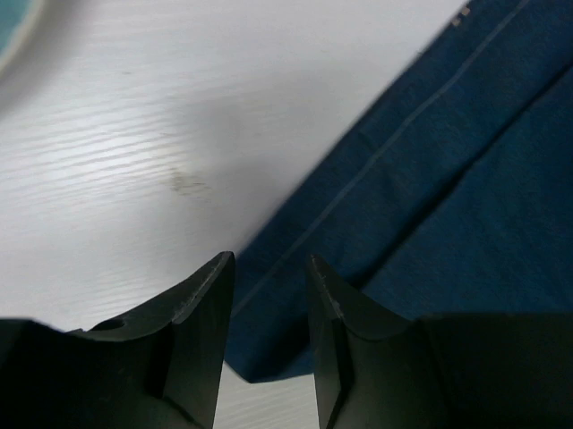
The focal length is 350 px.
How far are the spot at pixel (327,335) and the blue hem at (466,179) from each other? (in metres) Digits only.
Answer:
0.164
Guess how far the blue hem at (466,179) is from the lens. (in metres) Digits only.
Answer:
0.202
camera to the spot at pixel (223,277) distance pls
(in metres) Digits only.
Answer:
0.125
